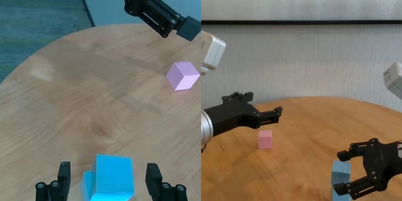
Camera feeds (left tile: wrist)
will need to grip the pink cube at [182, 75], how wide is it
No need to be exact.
roughly 43 millimetres
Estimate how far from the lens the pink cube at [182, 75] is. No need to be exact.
roughly 304 millimetres
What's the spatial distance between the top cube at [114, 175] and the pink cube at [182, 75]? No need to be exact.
roughly 208 millimetres
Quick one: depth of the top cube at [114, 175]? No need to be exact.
roughly 160 millimetres
